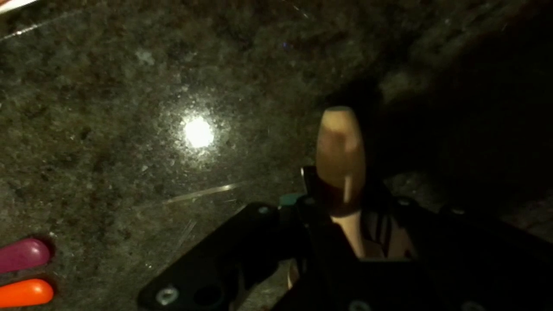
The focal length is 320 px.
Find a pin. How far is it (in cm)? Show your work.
Location: (26, 254)
Edges: (19, 240), (26, 268)
Size in the image = √((26 - 19)² + (268 - 240)²) = 29 px
Physical size ≈ 2.2 cm
Depth = focal length × physical size / size in the image = 320 × 2.2 / 29 = 24.3 cm
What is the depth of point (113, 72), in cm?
18.5
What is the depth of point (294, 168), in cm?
19.3
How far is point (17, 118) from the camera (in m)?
0.201
